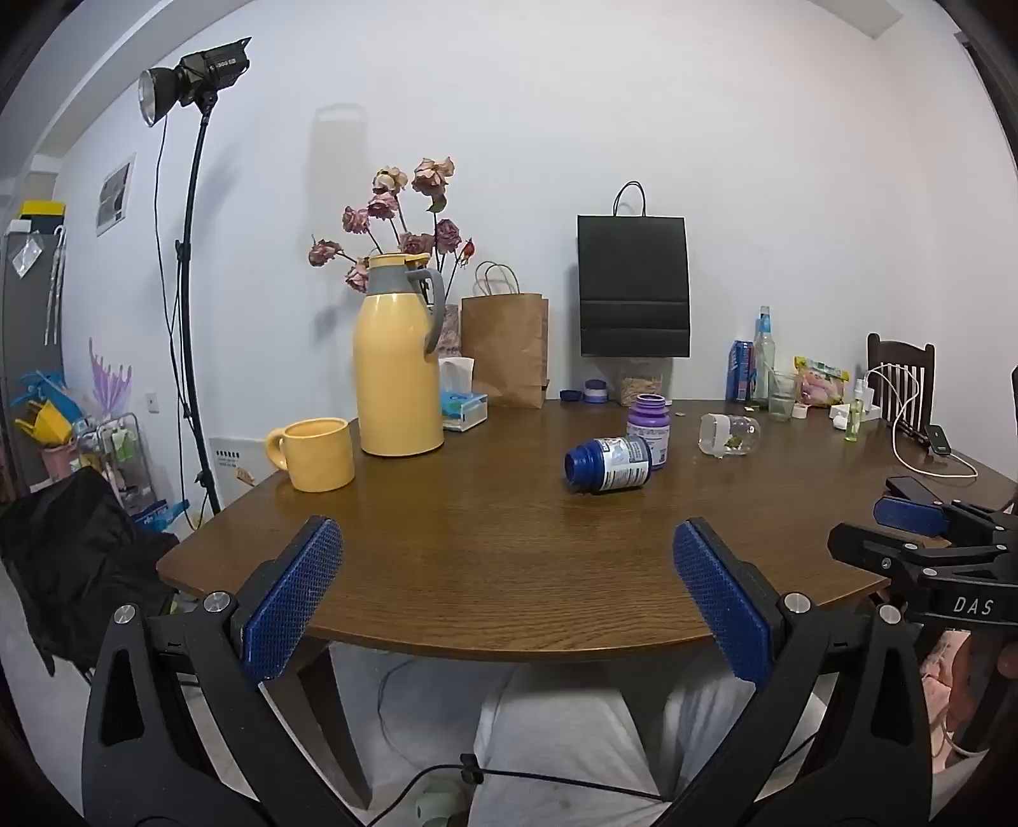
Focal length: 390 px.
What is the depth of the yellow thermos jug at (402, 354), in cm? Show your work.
Real span ≈ 12.9 cm
Edges: (352, 354), (436, 355)
Span in the image = √((436 − 352)² + (355 − 354)²) = 84 px
Depth = focal length × real span ÷ span in the image = 390 × 12.9 ÷ 84 = 59.9 cm
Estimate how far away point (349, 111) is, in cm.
84.7
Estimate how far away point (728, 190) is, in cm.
82.6
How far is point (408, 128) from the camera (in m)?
0.858
